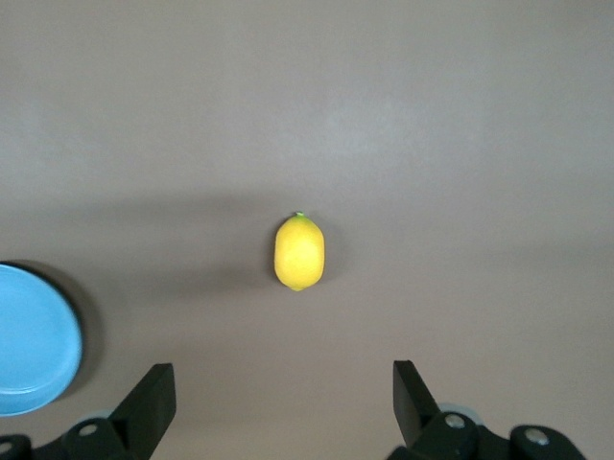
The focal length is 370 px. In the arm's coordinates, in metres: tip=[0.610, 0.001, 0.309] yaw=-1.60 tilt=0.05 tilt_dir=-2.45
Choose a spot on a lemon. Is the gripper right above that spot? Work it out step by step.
Lemon: at (299, 240)
Where the gripper would land: (289, 251)
Gap right in the picture ≈ 0.012 m
Gap up in the picture ≈ 0.012 m
Picture right, in the arm's axes = (cos(yaw), sin(yaw)) = (cos(-1.60), sin(-1.60)) = (-0.029, -1.000)
Picture up, in the arm's axes = (-sin(yaw), cos(yaw)) = (1.000, -0.029)
Move = gap right × picture right + gap up × picture up = 0.012 × (-0.029, -1.000) + 0.012 × (1.000, -0.029) = (0.012, -0.012) m
Target = tip + move = (0.610, 0.001) + (0.012, -0.012) = (0.622, -0.011) m
Distance to move = √(0.012² + (-0.012)²) = 0.017 m
Lined up (within 0.02 m)? 0.017 < 0.02, so yes
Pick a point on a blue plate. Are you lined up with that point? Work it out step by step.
Blue plate: at (39, 325)
Where the gripper would land: (289, 251)
Gap right in the picture ≈ -0.315 m
Gap up in the picture ≈ -0.100 m
Picture right, in the arm's axes = (cos(yaw), sin(yaw)) = (cos(-1.60), sin(-1.60)) = (-0.029, -1.000)
Picture up, in the arm's axes = (-sin(yaw), cos(yaw)) = (1.000, -0.029)
Move = gap right × picture right + gap up × picture up = -0.315 × (-0.029, -1.000) + (-0.100) × (1.000, -0.029) = (-0.091, 0.318) m
Target = tip + move = (0.610, 0.001) + (-0.091, 0.318) = (0.519, 0.319) m
Distance to move = √((-0.091)² + 0.318²) = 0.331 m
Lined up (within 0.02 m)? 0.331 ≥ 0.02, so no
